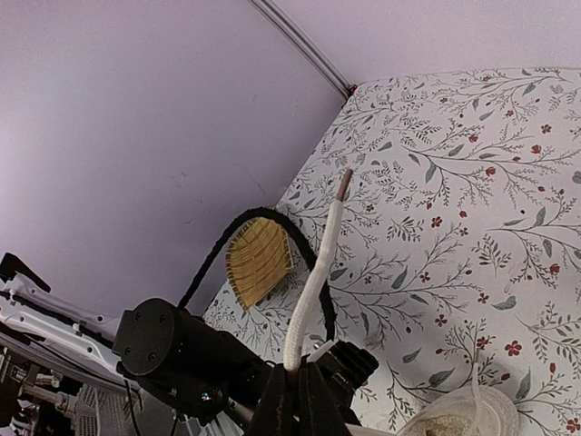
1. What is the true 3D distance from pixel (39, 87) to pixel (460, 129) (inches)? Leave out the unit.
31.5
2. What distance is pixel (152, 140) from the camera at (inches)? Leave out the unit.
24.0
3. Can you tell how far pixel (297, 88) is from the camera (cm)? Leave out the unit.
74.8
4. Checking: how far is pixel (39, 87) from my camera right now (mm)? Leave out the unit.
452
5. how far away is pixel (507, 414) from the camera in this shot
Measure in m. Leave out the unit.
0.176
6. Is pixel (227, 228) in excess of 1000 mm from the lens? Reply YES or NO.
NO
